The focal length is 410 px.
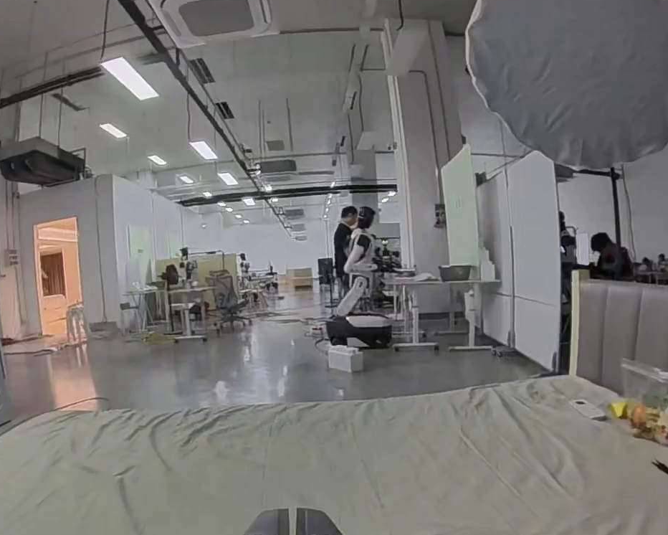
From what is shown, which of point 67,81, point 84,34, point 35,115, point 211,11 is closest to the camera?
point 211,11

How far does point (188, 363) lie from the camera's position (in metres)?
4.051

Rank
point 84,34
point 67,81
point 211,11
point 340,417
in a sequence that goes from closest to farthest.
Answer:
1. point 340,417
2. point 211,11
3. point 67,81
4. point 84,34

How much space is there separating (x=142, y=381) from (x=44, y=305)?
4.423 metres

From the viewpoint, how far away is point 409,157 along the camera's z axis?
20.505ft

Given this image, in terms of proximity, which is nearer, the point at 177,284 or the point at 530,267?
the point at 530,267

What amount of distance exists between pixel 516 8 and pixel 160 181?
7.542m

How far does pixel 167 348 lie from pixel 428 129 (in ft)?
16.800

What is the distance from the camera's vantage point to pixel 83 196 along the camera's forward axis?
654.2 cm

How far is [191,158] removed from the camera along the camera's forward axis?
766.9 centimetres

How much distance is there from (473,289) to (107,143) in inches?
276.23

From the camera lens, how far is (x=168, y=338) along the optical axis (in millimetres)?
5518

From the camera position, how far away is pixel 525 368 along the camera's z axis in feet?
10.492

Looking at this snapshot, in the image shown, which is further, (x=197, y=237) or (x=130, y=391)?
(x=197, y=237)

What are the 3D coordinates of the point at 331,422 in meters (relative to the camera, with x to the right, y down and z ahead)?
(-0.002, 0.417, 1.045)

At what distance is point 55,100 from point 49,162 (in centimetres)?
143.1

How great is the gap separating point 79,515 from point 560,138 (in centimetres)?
180.8

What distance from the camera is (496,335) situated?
13.505ft

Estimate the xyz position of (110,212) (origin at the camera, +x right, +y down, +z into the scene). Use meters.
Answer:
(-3.915, -1.098, 6.536)

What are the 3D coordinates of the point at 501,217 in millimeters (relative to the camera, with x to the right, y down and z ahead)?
(1660, -531, 3875)

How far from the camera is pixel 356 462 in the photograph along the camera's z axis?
0.801 meters

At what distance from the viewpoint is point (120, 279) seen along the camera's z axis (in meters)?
6.432

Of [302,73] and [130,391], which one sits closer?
[130,391]
